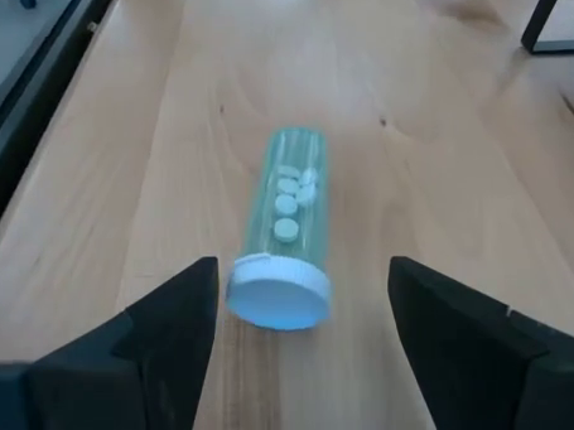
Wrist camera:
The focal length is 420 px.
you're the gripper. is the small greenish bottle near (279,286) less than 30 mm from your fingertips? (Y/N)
Y
